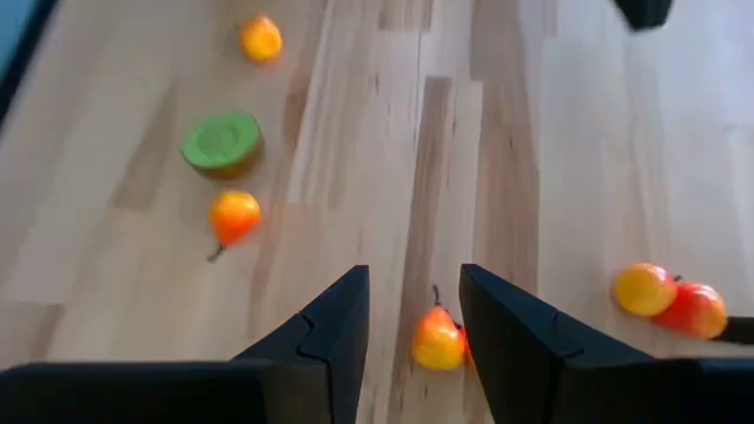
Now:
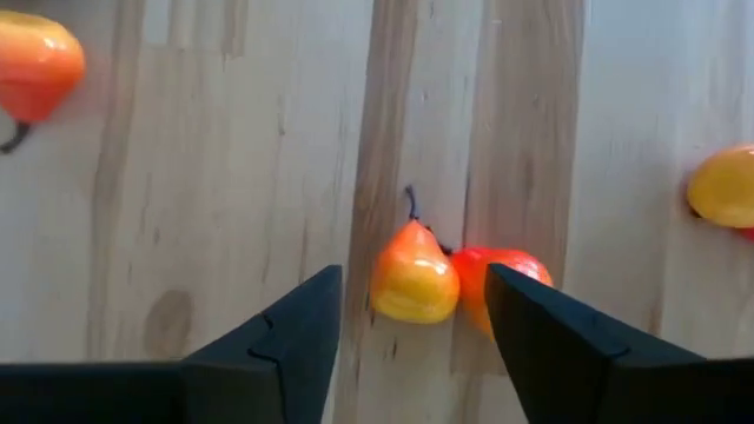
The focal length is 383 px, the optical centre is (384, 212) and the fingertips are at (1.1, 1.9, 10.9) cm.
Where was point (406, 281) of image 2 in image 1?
[433, 341]
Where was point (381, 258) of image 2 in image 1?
[417, 327]
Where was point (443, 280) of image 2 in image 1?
[455, 342]
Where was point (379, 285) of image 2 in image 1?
[416, 344]
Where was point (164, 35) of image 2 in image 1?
[298, 197]
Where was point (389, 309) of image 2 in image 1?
[423, 358]
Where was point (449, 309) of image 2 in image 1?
[459, 360]
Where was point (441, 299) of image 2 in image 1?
[454, 354]
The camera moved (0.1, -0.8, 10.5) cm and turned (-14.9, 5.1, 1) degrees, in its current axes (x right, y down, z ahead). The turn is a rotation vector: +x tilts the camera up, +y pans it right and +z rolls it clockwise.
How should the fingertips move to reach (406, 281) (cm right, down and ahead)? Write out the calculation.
Match in image 1: (433, 341)
Lens distortion: small
Corrected for the turn = (433, 341) rotated by (14.9, -5.1, -1) degrees = (398, 236)
Shift in y = 236 - 281 = -45 px
Pixels from centre = 236 - 212 = 24 px
Depth = (focal length * move down - pixels from centre * move ahead) / shift = (383 * (-0.8) - 24 * 10.5) / (-45) = (-306.4 - 252) / (-45) = -558.4 / (-45) = 12.4 cm
Right of the camera = (x - centre x) * depth / focal length = (406 - 384) * 12.4 / 383 = 0.7 cm
Down from the camera = (y - centre y) * depth / focal length = (281 - 212) * 12.4 / 383 = 2.2 cm
From the fingertips = (right, down, depth) - fingertips = (0.7, 2.2, 12.4) - (1.1, 1.9, 10.9) = (-0.4, 0.3, 1.5) cm
Would closing now pinch that exact spot? maybe
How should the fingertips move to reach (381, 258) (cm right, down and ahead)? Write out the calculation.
Match in image 1: (417, 327)
Lens distortion: small
Corrected for the turn = (417, 327) rotated by (14.9, -5.1, -1) degrees = (383, 224)
Shift in y = 224 - 258 = -34 px
Pixels from centre = 224 - 212 = 12 px
Depth = (focal length * move down - pixels from centre * move ahead) / shift = (383 * (-0.8) - 12 * 10.5) / (-34) = (-306.4 - 126) / (-34) = -432.4 / (-34) = 12.7 cm
Right of the camera = (x - centre x) * depth / focal length = (381 - 384) * 12.7 / 383 = -0.1 cm
Down from the camera = (y - centre y) * depth / focal length = (258 - 212) * 12.7 / 383 = 1.5 cm
From the fingertips = (right, down, depth) - fingertips = (-0.1, 1.5, 12.7) - (1.1, 1.9, 10.9) = (-1.2, -0.4, 1.8) cm
Would closing now pinch that exact spot? no
